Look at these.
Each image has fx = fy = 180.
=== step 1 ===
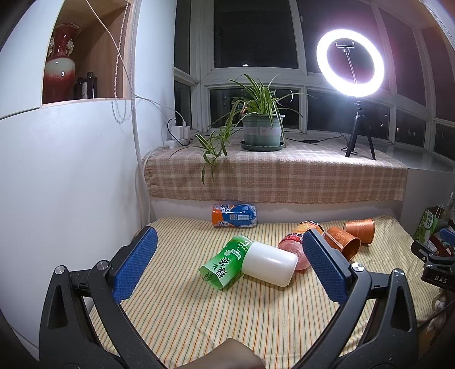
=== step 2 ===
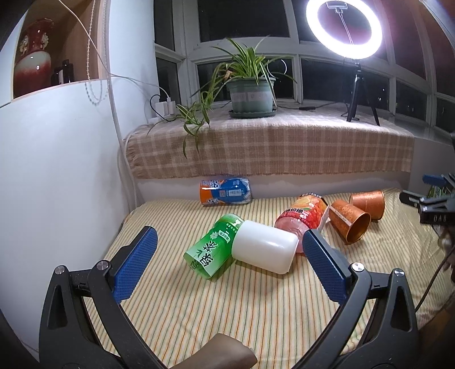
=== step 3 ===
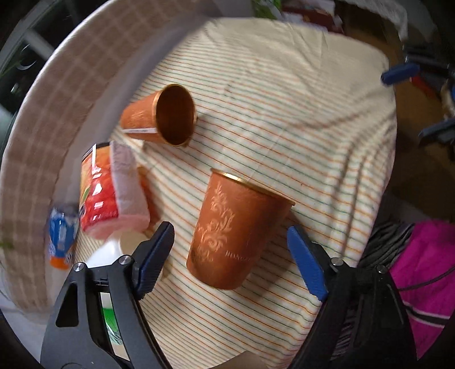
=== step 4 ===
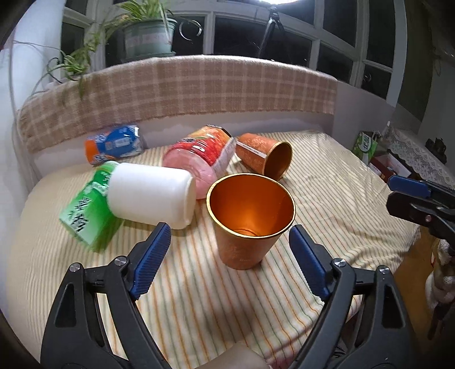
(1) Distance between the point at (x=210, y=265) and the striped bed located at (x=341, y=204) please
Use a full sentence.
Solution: From the point at (x=210, y=265) to the striped bed located at (x=341, y=204) it is 23.5 cm.
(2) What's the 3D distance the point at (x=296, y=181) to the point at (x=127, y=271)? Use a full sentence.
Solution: In the real scene, the point at (x=296, y=181) and the point at (x=127, y=271) are separated by 29.2 cm, point to point.
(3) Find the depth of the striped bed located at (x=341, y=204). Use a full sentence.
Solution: The distance from the camera to the striped bed located at (x=341, y=204) is 25.4 cm.
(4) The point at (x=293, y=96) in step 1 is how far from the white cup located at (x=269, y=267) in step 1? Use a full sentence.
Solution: From the white cup located at (x=269, y=267) in step 1 to the point at (x=293, y=96) in step 1 it is 113.0 cm.
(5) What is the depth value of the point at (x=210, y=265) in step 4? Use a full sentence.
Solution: The distance between the lens and the point at (x=210, y=265) in step 4 is 17.3 cm.
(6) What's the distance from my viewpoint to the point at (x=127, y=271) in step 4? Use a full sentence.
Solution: The point at (x=127, y=271) in step 4 appears at a camera distance of 6.2 cm.
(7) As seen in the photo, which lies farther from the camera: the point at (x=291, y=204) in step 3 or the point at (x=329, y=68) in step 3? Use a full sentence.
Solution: Depth comparison of the point at (x=291, y=204) in step 3 and the point at (x=329, y=68) in step 3: the farther is the point at (x=329, y=68) in step 3.
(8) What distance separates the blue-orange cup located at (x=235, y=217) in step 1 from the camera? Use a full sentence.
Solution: The blue-orange cup located at (x=235, y=217) in step 1 sits 46.8 cm from the camera.
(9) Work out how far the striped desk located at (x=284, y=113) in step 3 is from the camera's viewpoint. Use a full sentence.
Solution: Along the camera's viewing axis, the striped desk located at (x=284, y=113) in step 3 is 18.7 cm out.
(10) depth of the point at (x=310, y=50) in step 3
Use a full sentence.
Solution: The z-distance from the camera to the point at (x=310, y=50) in step 3 is 20.0 cm.
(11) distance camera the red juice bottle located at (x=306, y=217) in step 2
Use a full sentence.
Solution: The camera depth at the red juice bottle located at (x=306, y=217) in step 2 is 25.9 cm.
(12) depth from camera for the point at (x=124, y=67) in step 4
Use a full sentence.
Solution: The point at (x=124, y=67) in step 4 has a depth from the camera of 24.7 cm.
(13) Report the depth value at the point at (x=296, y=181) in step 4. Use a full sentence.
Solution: From the lens, the point at (x=296, y=181) in step 4 is about 29.7 cm away.
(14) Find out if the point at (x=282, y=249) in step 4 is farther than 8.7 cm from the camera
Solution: yep
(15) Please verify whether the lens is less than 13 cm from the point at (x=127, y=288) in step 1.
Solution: yep
